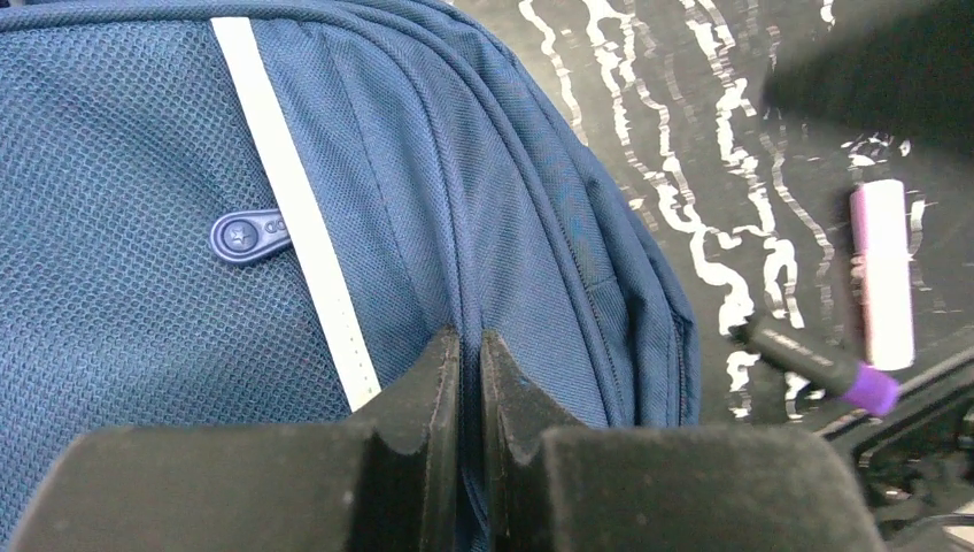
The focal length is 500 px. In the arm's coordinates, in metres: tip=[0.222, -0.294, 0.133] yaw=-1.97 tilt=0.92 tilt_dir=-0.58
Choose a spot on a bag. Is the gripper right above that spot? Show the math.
Bag: at (349, 114)
Going straight down, the gripper lands at: (470, 339)
Offset right in the picture ≈ -0.036 m
Offset up in the picture ≈ 0.064 m
Picture right, in the arm's axes = (cos(yaw), sin(yaw)) = (cos(-1.97), sin(-1.97)) = (-0.389, -0.921)
Picture up, in the arm's axes = (-sin(yaw), cos(yaw)) = (0.921, -0.389)
Move = offset right × picture right + offset up × picture up = -0.036 × (-0.389, -0.921) + 0.064 × (0.921, -0.389) = (0.073, 0.008) m
New position = tip + move = (0.222, -0.294) + (0.073, 0.008) = (0.295, -0.286) m
Distance to move = √(0.073² + 0.008²) = 0.073 m
Lined up (within 0.02 m)? 0.073 ≥ 0.02, so no
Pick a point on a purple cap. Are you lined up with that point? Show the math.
Purple cap: at (874, 391)
Going straight down, the gripper lands at: (470, 339)
Offset right in the picture ≈ 0.273 m
Offset up in the picture ≈ -0.047 m
Picture right, in the arm's axes = (cos(yaw), sin(yaw)) = (cos(-1.97), sin(-1.97)) = (-0.389, -0.921)
Picture up, in the arm's axes = (-sin(yaw), cos(yaw)) = (0.921, -0.389)
Move = offset right × picture right + offset up × picture up = 0.273 × (-0.389, -0.921) + (-0.047) × (0.921, -0.389) = (-0.149, -0.233) m
New position = tip + move = (0.222, -0.294) + (-0.149, -0.233) = (0.073, -0.527) m
Distance to move = √((-0.149)² + (-0.233)²) = 0.277 m
Lined up (within 0.02 m)? 0.277 ≥ 0.02, so no
